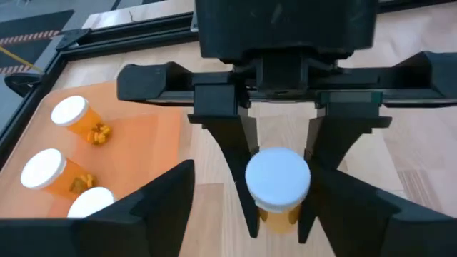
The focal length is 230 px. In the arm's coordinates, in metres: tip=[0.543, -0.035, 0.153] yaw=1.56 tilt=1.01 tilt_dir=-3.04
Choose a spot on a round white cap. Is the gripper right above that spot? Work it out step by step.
Round white cap: at (278, 175)
Where the gripper would land: (251, 170)
Error right in the picture ≈ 0.011 m
Error up in the picture ≈ -0.009 m
Picture right, in the arm's axes = (cos(yaw), sin(yaw)) = (cos(1.56), sin(1.56)) = (0.011, 1.000)
Picture up, in the arm's axes = (-sin(yaw), cos(yaw)) = (-1.000, 0.011)
Move = error right * picture right + error up * picture up = 0.011 * (0.011, 1.000) + (-0.009) * (-1.000, 0.011) = (0.009, 0.011) m
Goal = tip + move = (0.543, -0.035) + (0.009, 0.011) = (0.552, -0.024) m
Length of the move = sqrt(0.009^2 + 0.011^2) = 0.014 m
Lined up (within 0.02 m)? 0.014 < 0.02, so yes
